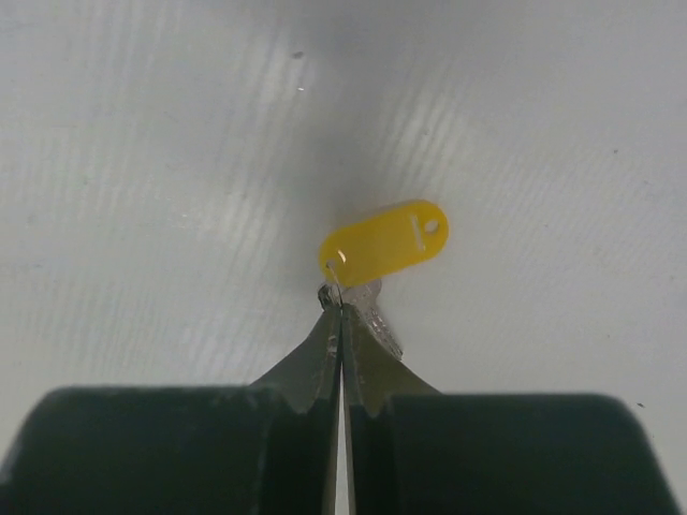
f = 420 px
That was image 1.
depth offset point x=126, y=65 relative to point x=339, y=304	-35mm
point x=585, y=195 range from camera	150mm
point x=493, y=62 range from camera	131mm
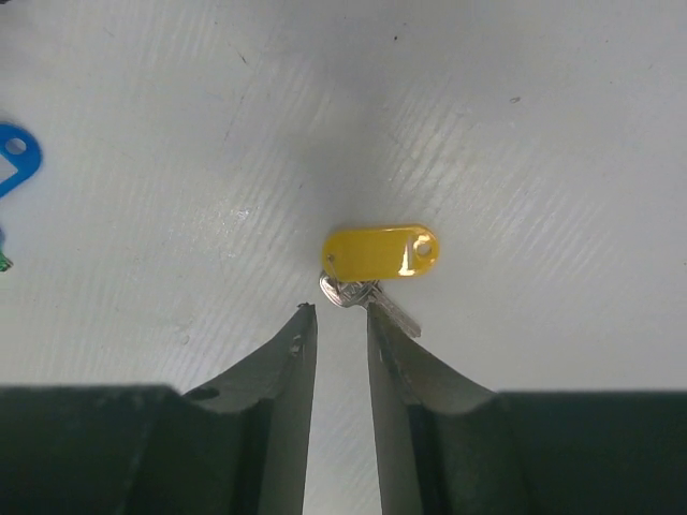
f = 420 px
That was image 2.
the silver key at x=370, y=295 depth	183mm
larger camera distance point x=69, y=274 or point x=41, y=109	Point x=69, y=274
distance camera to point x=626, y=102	151mm
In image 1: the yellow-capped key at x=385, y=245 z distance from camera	153mm
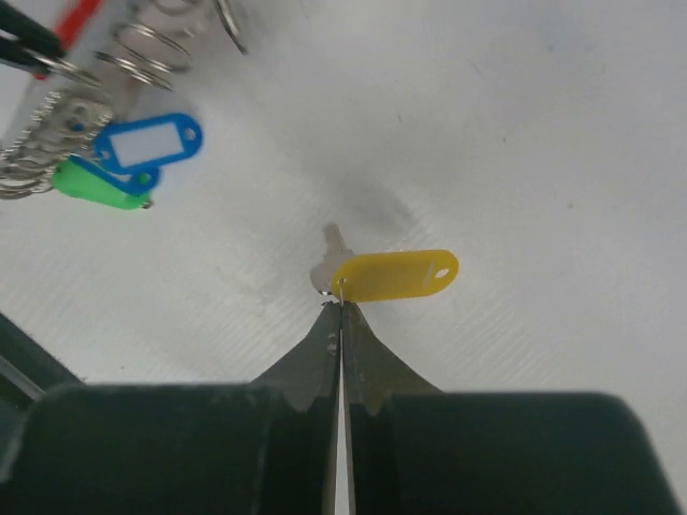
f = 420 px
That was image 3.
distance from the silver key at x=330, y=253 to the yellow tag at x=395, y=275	76mm
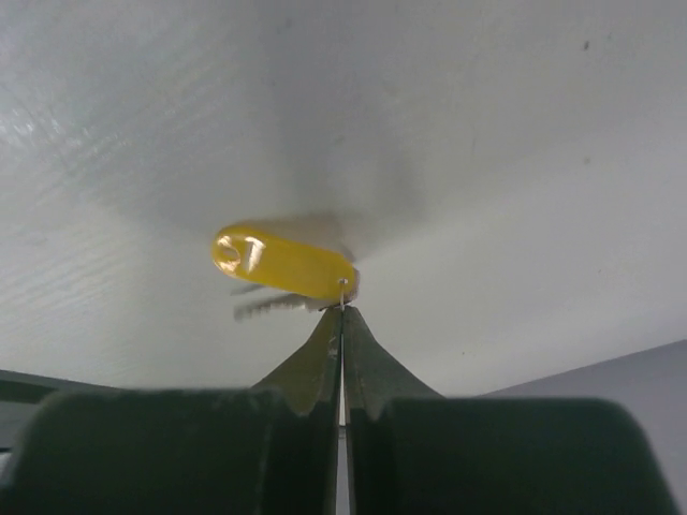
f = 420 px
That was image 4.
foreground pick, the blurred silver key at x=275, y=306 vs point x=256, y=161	Point x=256, y=161
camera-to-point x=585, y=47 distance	99mm
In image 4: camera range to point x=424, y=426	32mm
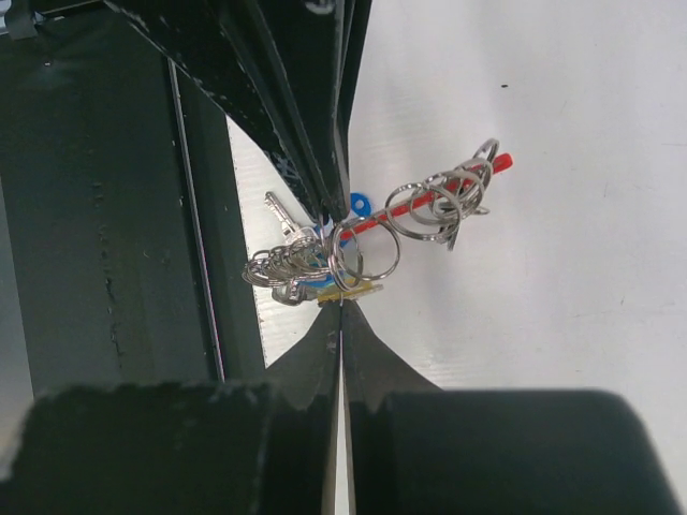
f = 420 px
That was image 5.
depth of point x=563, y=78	253mm
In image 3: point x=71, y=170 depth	197mm
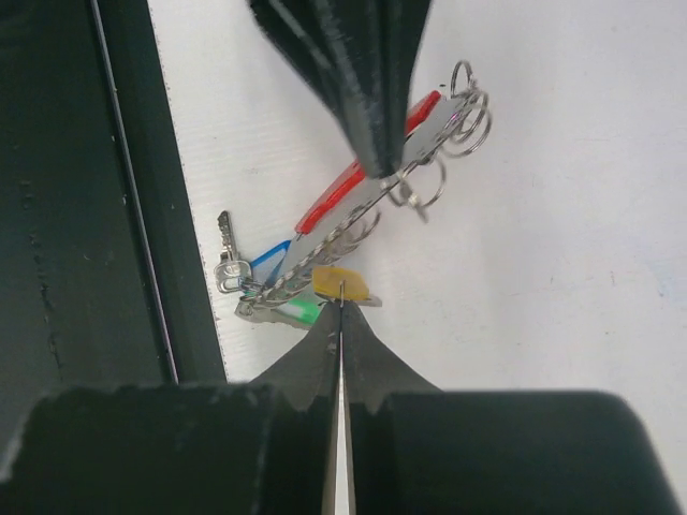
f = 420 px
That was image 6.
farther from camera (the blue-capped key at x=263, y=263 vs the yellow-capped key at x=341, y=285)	The blue-capped key
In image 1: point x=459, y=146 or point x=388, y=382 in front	Point x=388, y=382
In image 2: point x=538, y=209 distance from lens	168mm
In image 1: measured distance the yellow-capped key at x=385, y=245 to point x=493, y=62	68mm
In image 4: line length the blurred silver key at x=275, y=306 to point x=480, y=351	205mm
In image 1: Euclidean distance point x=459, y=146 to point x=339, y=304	72mm
